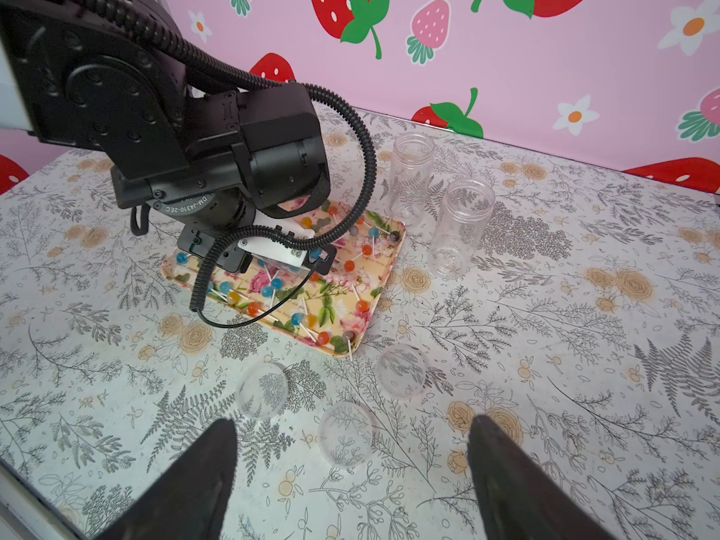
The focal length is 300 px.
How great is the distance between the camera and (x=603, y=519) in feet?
0.92

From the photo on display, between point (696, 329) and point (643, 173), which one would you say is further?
point (643, 173)

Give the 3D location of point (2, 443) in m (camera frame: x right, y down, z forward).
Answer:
(-0.379, 0.171, 0.308)

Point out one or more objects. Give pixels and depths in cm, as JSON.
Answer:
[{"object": "arm motor", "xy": [189, 205], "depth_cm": 20.4}, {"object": "tray", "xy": [378, 292], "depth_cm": 39.8}]

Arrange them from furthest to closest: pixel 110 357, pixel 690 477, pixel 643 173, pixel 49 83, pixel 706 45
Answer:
1. pixel 643 173
2. pixel 706 45
3. pixel 110 357
4. pixel 690 477
5. pixel 49 83

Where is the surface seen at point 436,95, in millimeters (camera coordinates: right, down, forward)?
(150, -322, 597)

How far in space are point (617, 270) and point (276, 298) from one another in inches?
18.13

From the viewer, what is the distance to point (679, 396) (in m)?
0.34

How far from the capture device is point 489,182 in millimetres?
521

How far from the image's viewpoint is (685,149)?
498mm

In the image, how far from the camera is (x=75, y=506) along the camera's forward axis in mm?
280

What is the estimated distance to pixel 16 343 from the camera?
367 millimetres

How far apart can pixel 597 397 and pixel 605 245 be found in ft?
0.71

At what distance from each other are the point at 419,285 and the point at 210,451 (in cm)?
35.3

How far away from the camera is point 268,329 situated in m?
0.38

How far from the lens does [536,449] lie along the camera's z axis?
30.8cm

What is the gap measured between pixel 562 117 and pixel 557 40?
4.51 inches

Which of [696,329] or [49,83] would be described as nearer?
[49,83]
